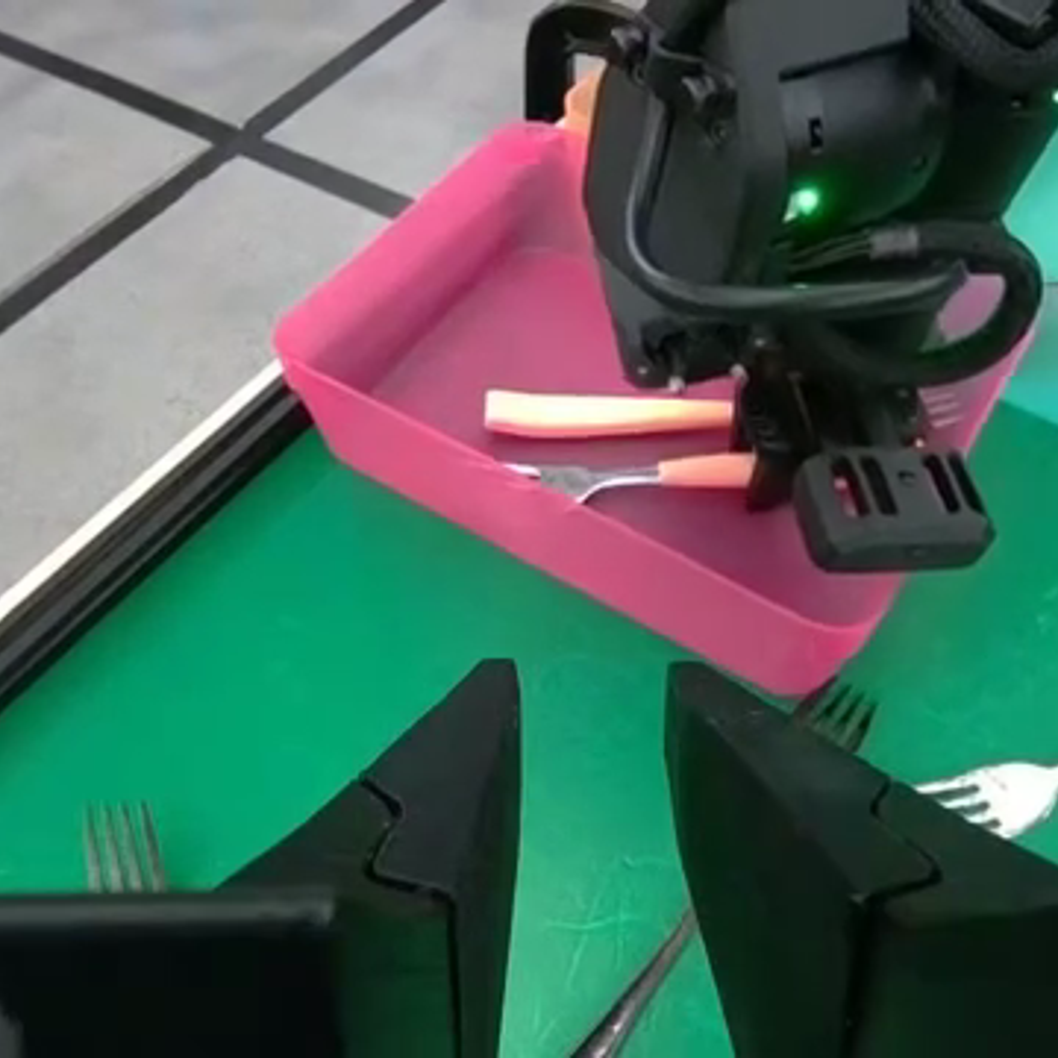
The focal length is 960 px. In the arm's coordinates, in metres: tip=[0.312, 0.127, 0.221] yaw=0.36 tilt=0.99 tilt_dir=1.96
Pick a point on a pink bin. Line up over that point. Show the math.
Pink bin: at (436, 398)
Where the gripper would land: (572, 1039)
Error right in the picture ~ -0.051 m
Error up in the picture ~ 0.264 m
Picture right, in the arm's axes = (cos(yaw), sin(yaw)) = (cos(0.36), sin(0.36)) = (0.936, 0.352)
Picture up, in the arm's axes = (-sin(yaw), cos(yaw)) = (-0.352, 0.936)
Move = error right * picture right + error up * picture up = -0.051 * (0.936, 0.352) + 0.264 * (-0.352, 0.936) = (-0.141, 0.229) m
Target = tip + move = (0.312, 0.127) + (-0.141, 0.229) = (0.171, 0.356) m
Length of the move = sqrt((-0.141)**2 + 0.229**2) = 0.269 m
Lined up to begin with (within 0.02 m)? 0.269 >= 0.02, so no
